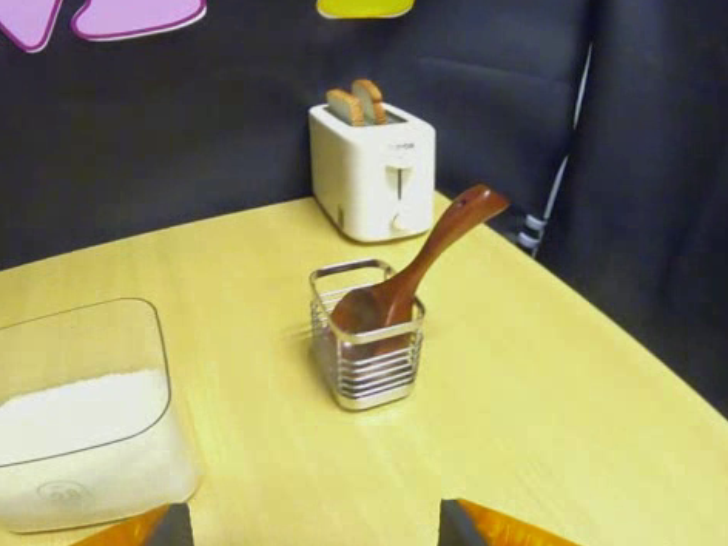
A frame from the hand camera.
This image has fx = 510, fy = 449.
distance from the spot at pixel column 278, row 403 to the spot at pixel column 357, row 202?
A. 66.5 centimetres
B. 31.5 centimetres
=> B
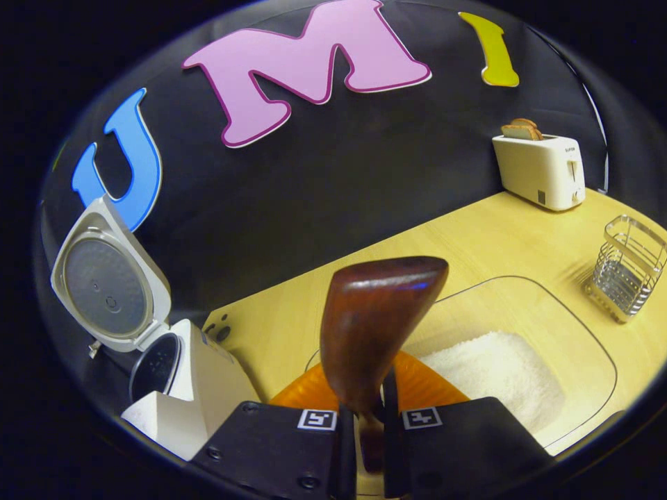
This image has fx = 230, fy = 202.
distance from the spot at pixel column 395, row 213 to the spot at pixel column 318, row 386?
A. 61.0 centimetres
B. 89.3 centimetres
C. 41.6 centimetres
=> C
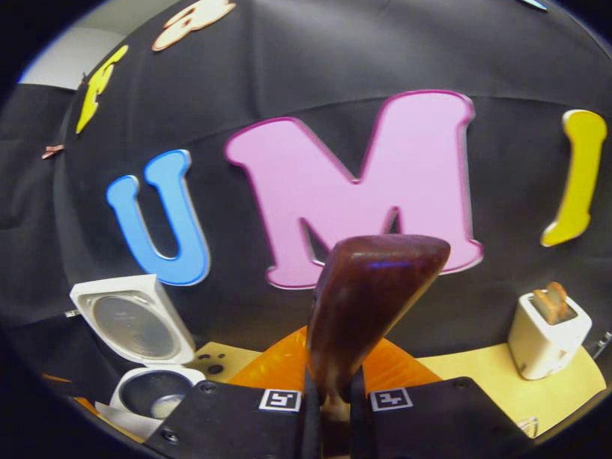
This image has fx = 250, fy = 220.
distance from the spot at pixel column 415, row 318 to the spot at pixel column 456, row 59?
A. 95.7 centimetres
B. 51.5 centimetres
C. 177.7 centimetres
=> B
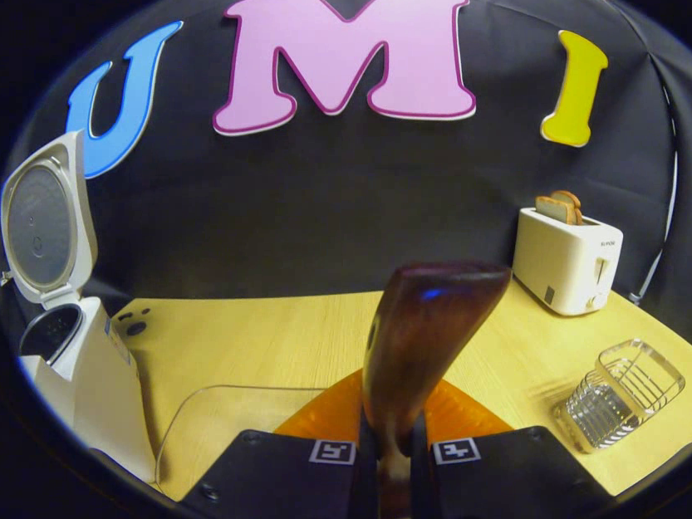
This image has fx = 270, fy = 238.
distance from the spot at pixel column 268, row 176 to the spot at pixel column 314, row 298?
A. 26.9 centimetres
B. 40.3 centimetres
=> A
